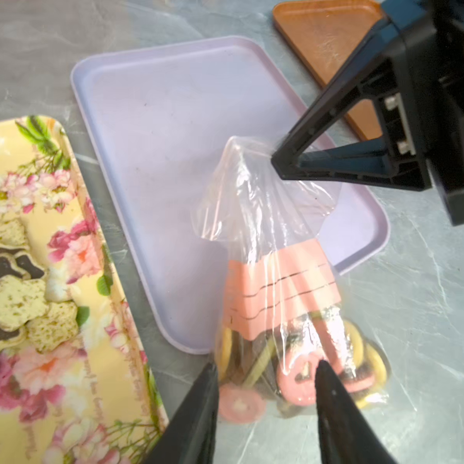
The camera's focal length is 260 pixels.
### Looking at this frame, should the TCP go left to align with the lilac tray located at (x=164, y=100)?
Yes

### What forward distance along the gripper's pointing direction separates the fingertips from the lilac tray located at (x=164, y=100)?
0.246 m

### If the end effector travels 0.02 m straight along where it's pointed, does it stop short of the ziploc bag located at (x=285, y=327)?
Yes

